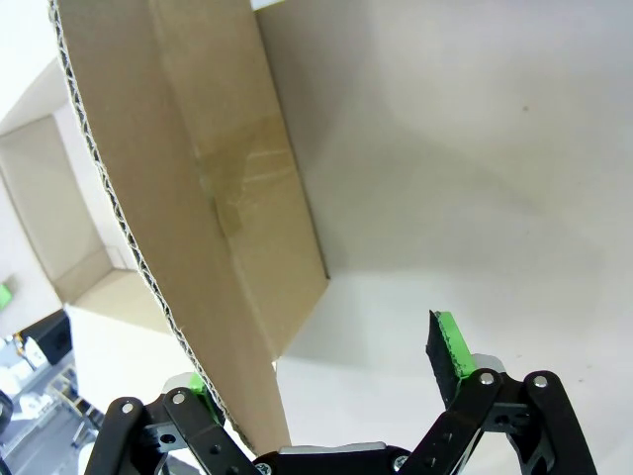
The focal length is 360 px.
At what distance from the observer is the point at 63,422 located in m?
3.751

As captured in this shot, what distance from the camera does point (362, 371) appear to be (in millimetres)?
355

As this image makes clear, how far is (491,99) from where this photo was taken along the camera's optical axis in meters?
0.188

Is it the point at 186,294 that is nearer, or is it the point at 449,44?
the point at 186,294

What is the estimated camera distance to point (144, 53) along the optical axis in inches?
4.36

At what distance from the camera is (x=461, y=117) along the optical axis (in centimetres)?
20.1

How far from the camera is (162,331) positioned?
0.299 metres

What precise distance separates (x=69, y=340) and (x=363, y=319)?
2.527 metres

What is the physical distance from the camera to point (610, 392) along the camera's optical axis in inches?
9.40

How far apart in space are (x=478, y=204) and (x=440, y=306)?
9.3 cm

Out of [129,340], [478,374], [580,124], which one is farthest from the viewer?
[129,340]

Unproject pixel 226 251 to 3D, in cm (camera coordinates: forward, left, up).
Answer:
(16.3, 4.2, -0.2)

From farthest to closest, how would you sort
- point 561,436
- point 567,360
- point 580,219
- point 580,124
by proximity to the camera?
point 567,360 > point 580,219 > point 580,124 > point 561,436

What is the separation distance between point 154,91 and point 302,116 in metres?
0.142

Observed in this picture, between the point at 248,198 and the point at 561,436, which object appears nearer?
the point at 561,436

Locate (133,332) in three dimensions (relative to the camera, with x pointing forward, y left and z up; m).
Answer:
(0.318, 0.181, -0.084)

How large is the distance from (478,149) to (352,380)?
27.0cm

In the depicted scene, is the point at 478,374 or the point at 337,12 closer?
the point at 478,374

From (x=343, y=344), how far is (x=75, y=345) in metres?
0.346

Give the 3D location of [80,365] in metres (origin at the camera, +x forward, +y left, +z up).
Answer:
(0.380, 0.305, -0.153)

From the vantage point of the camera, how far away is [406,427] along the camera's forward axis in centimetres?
37.8

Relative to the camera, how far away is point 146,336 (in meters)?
0.307

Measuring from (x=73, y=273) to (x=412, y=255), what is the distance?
1.396 ft
